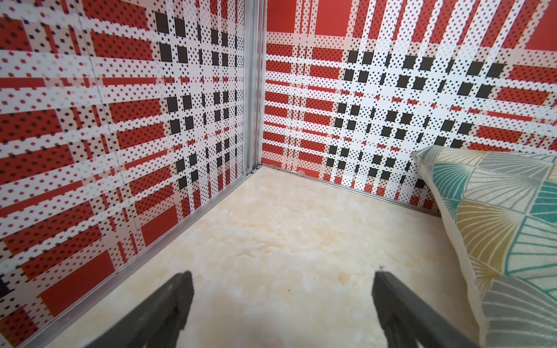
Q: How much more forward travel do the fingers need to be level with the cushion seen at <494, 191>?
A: 14.9 centimetres.
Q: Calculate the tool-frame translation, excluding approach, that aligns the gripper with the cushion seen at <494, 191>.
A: 27.2 centimetres right; 4.5 centimetres down.
